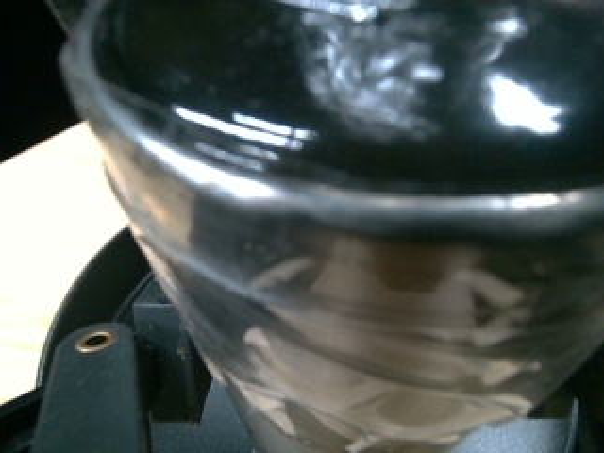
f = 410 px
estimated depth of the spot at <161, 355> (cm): 7.3
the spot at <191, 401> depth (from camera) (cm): 7.3
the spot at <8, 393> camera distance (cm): 21.5
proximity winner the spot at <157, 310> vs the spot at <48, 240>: spot at <157, 310>
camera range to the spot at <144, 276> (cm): 26.7
